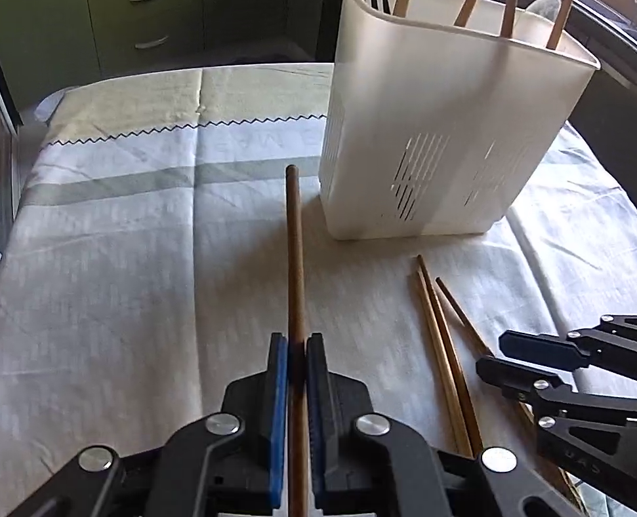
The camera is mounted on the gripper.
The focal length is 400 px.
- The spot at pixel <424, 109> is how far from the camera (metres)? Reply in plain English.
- The spot at pixel <424, 109> lies at roughly 0.180m from the camera.
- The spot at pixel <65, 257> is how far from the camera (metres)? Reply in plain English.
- The spot at pixel <65, 257> lies at roughly 0.232m from the camera.
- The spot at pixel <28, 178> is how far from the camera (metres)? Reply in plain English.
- The spot at pixel <28, 178> lies at roughly 0.264m from the camera.
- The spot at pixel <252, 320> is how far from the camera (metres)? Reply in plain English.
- The spot at pixel <252, 320> lies at roughly 0.228m from the camera.
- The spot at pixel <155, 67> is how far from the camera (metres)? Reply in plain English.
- The spot at pixel <155, 67> lies at roughly 1.496m from the camera.
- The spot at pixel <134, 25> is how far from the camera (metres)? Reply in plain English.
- The spot at pixel <134, 25> lies at roughly 1.280m from the camera.
